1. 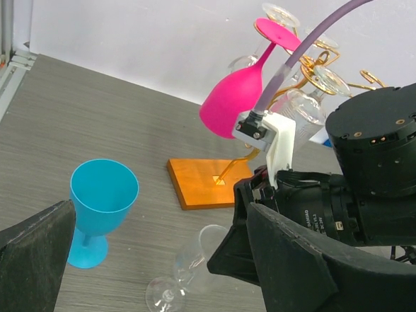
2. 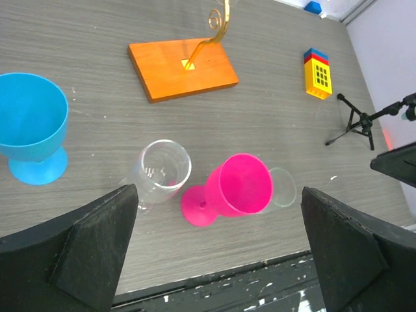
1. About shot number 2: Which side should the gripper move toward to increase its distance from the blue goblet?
right
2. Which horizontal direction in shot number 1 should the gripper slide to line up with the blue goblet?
left
